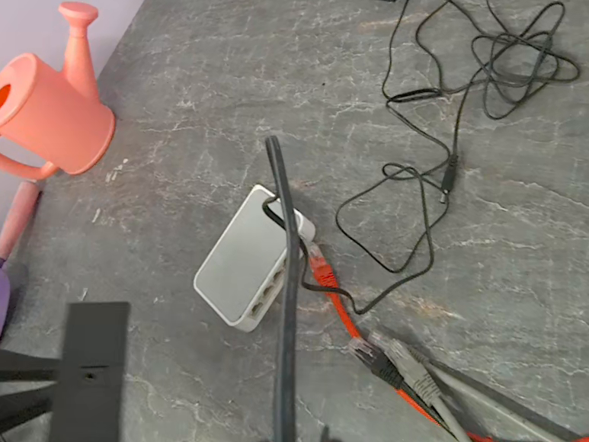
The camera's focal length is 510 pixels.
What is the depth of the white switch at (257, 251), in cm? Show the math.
Actual size ≈ 9.7 cm
Edges: (217, 314), (283, 212)
Apparent size = sqrt((283 - 217)^2 + (314 - 212)^2) = 121 px
Depth = focal length * actual size / apparent size = 510 * 9.7 / 121 = 40.9 cm
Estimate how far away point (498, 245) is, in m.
0.357
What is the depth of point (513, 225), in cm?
35.7
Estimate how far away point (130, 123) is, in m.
0.649
